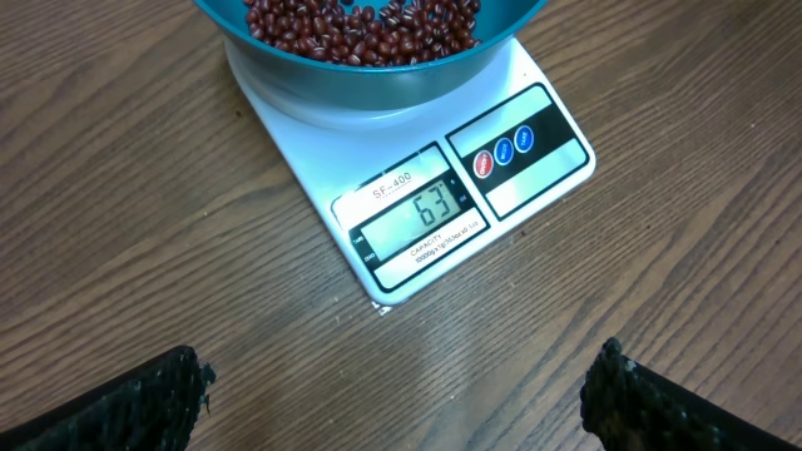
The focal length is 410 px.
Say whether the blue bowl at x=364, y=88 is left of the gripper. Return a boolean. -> True
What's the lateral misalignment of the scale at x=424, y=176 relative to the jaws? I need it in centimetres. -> For the scale at x=424, y=176: 1.2 cm to the right.
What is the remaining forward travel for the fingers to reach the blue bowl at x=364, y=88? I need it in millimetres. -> 92 mm or so.
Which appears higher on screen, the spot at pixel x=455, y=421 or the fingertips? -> The fingertips are higher in the image.
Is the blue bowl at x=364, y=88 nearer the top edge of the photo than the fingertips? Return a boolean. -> True.
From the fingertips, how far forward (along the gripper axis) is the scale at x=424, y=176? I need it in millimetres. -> Still 139 mm.
